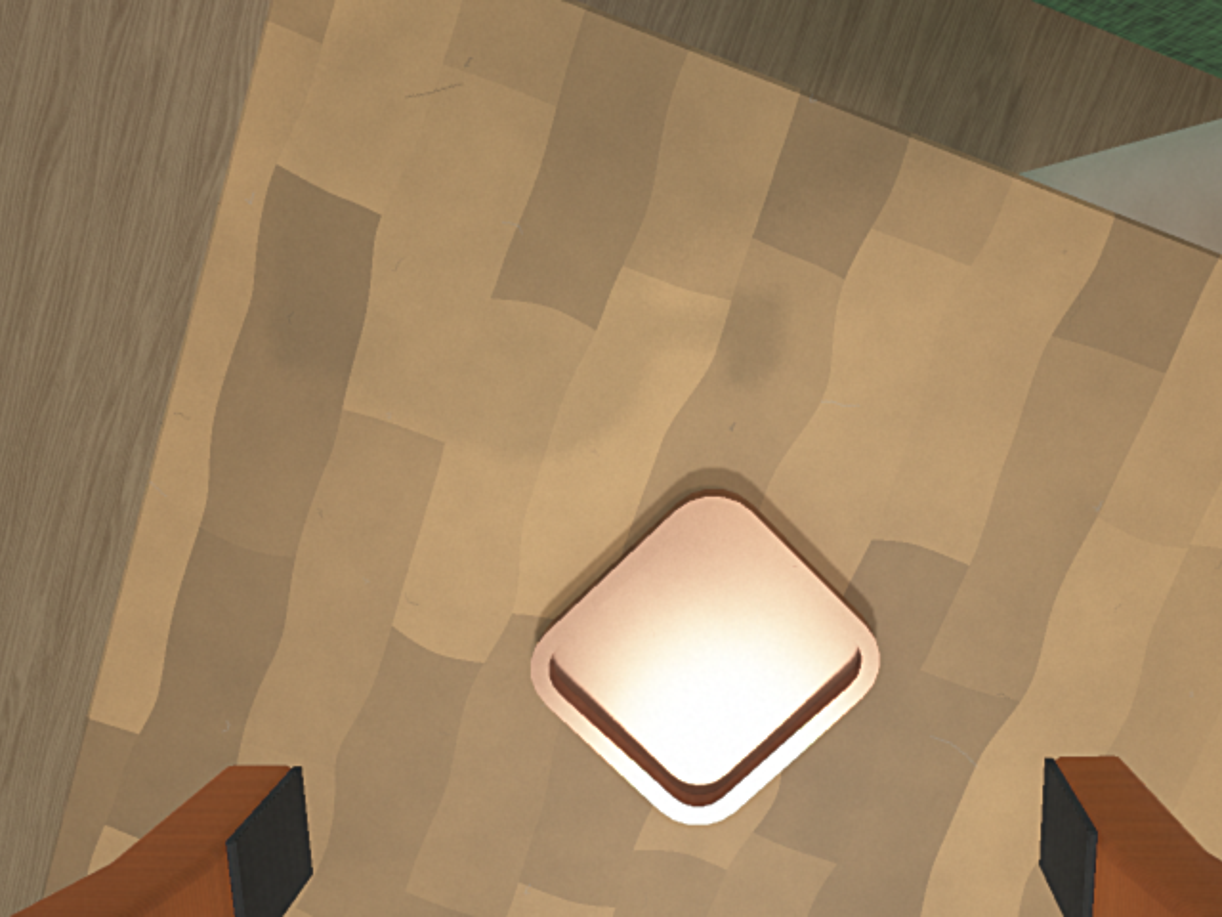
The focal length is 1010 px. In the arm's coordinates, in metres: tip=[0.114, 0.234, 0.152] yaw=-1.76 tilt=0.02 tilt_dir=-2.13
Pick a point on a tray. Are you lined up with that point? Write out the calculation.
Tray: pixel (705, 658)
Going straight down, the gripper lands at: (713, 446)
Error right in the image ≈ -0.004 m
Error up in the image ≈ -0.080 m
Image right, in the arm's axes = (cos(yaw), sin(yaw)) = (cos(-1.76), sin(-1.76)) = (-0.188, -0.982)
Image up, in the arm's axes = (-sin(yaw), cos(yaw)) = (0.982, -0.188)
Move = error right × image right + error up × image up = -0.004 × (-0.188, -0.982) + (-0.080) × (0.982, -0.188) = (-0.078, 0.019) m
New position = tip + move = (0.114, 0.234) + (-0.078, 0.019) = (0.036, 0.253) m
Length of the move = √((-0.078)² + 0.019²) = 0.080 m
Lined up (within 0.02 m)? 0.080 ≥ 0.02, so no
